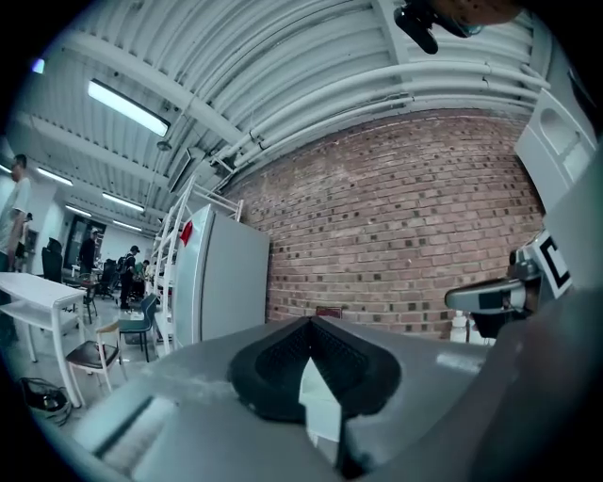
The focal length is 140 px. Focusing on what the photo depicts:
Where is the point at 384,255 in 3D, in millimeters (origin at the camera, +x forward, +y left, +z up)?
(748, -462, -71)

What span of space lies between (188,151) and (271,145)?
125.0 centimetres

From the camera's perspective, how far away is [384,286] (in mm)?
708

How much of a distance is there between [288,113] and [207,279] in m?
1.449

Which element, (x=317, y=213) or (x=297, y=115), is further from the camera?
(x=297, y=115)

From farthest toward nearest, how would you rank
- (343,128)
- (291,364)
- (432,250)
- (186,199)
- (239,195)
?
(239,195) → (343,128) → (186,199) → (432,250) → (291,364)

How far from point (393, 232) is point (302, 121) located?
1.217 meters

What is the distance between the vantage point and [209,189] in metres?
2.075

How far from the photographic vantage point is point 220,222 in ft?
2.583

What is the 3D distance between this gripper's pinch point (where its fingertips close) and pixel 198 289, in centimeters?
77.7

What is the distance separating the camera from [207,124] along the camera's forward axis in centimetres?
114.8

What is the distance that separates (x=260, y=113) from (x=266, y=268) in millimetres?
1733

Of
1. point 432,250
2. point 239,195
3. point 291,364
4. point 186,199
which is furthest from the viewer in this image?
point 239,195

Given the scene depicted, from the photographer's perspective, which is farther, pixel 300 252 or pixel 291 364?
pixel 300 252

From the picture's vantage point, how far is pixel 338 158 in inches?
42.51

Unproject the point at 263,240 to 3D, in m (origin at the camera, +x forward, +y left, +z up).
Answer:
(1.088, 0.320, 0.021)

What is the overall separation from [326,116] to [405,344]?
151.9 cm

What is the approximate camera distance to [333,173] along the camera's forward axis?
3.511 feet

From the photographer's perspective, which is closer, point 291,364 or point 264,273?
point 291,364

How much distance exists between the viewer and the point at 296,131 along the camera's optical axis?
116.5cm

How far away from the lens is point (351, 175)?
38.50 inches

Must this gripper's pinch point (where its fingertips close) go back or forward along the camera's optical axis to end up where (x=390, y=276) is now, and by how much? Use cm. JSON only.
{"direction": "forward", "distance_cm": 59.6}

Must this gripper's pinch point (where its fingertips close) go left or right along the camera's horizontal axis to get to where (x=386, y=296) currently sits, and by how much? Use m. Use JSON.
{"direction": "right", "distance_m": 0.445}

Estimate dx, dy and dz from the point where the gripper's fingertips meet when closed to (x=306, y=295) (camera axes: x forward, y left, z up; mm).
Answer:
(829, -9, -304)

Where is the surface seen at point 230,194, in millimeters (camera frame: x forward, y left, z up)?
(1957, 1123, 745)

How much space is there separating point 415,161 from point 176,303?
1.910 metres

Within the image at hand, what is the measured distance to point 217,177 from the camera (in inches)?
72.22
